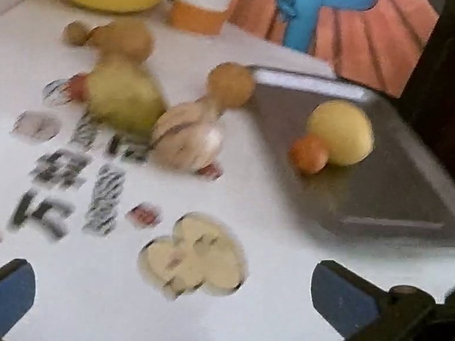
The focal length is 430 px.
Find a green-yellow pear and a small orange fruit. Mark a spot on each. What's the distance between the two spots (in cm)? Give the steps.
Green-yellow pear: pixel (124, 97), depth ≈ 31.3 cm
Small orange fruit: pixel (309, 153), depth ≈ 35.1 cm
Gap across the image ≈ 15.5 cm
Depth gap = 35.1 − 31.3 = 3.8 cm
Straight-line distance = √(gap across the image² + depth gap²) = √(15.5² + 3.8²) = 16.0 cm
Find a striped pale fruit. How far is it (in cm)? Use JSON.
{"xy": [186, 138], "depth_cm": 29.3}
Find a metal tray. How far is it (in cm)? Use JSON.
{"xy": [392, 197], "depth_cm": 36.0}
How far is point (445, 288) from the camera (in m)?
0.273
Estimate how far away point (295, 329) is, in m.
0.217
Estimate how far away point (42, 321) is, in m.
0.180
